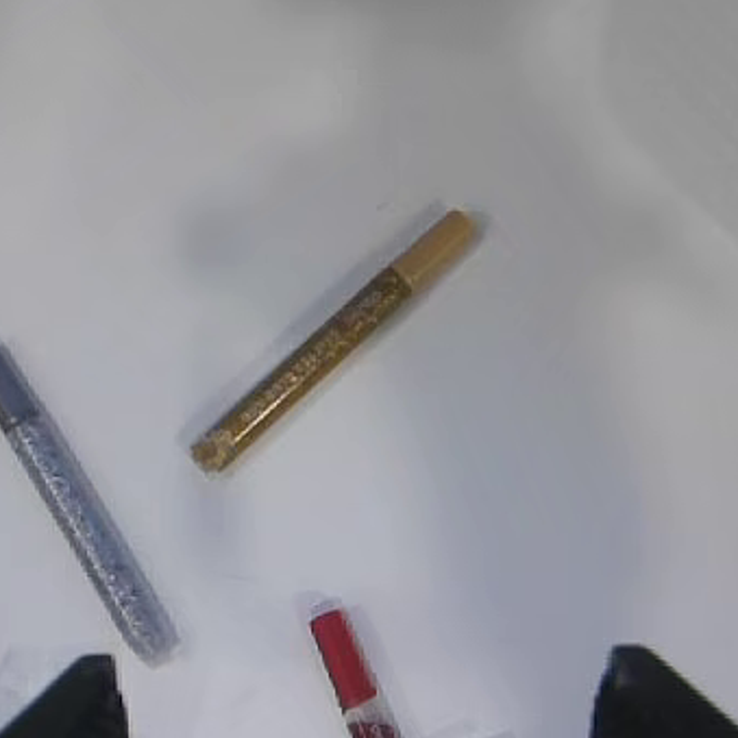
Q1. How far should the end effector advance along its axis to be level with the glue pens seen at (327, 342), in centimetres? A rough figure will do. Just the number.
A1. 26

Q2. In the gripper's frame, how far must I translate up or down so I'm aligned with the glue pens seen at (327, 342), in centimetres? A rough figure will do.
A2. down by 5

